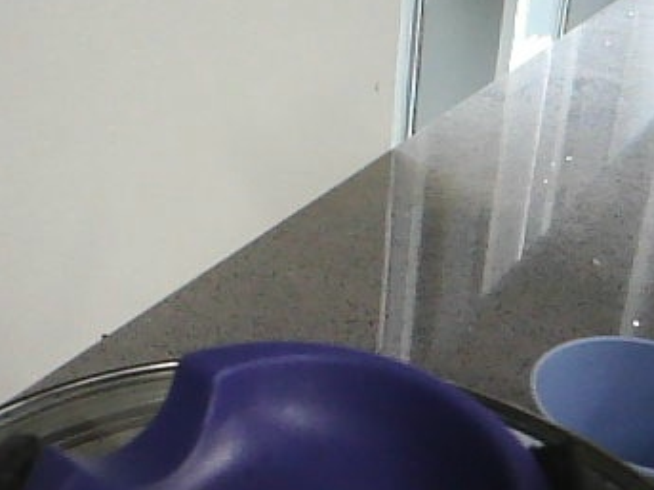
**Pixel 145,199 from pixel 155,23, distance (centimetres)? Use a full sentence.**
In the real scene, pixel 145,199 and pixel 155,23 are separated by 10.4cm, point to point.

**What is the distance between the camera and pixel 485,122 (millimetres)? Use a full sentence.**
Looking through the camera, pixel 485,122 is about 889mm away.

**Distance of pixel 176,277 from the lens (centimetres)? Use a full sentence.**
From the viewpoint of this photo, pixel 176,277 is 61.3cm away.

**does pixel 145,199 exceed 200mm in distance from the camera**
Yes.

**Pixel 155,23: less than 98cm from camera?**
Yes.

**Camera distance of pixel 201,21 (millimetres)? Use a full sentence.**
The distance from the camera to pixel 201,21 is 556mm.

